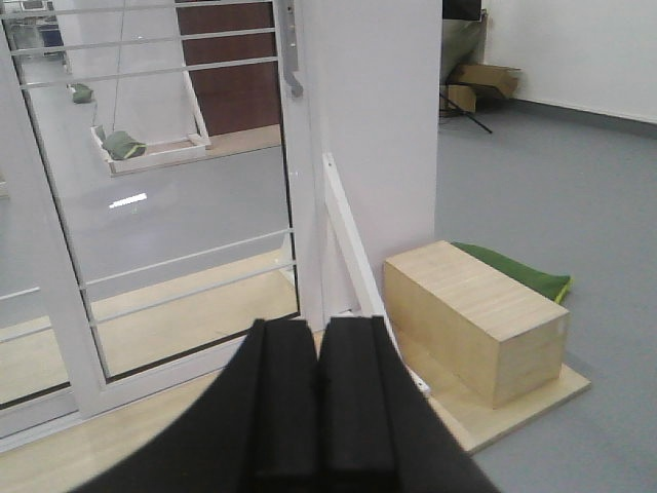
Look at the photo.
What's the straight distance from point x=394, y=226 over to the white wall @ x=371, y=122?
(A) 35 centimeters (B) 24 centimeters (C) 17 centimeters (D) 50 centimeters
A

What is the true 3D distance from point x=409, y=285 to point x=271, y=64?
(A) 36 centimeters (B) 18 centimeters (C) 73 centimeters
C

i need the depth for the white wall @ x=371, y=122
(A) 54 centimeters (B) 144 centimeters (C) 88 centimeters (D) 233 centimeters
B

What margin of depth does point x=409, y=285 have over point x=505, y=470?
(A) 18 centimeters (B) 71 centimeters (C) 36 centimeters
C

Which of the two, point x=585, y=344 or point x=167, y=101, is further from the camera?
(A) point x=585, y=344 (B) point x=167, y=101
A

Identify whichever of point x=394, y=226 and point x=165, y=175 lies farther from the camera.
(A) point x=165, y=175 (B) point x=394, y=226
B

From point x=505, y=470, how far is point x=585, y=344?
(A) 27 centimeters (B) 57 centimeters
B

